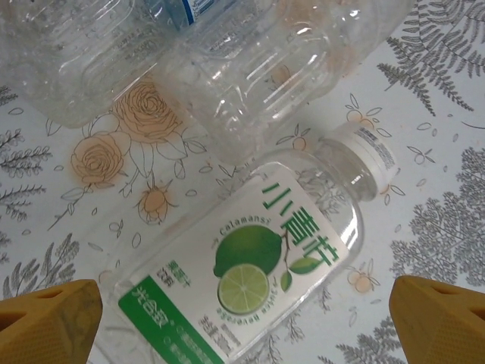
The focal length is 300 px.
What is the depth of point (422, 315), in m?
0.078
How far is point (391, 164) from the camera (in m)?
0.142
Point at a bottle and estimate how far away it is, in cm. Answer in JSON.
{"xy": [233, 268], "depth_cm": 13.1}
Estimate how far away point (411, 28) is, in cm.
18.9
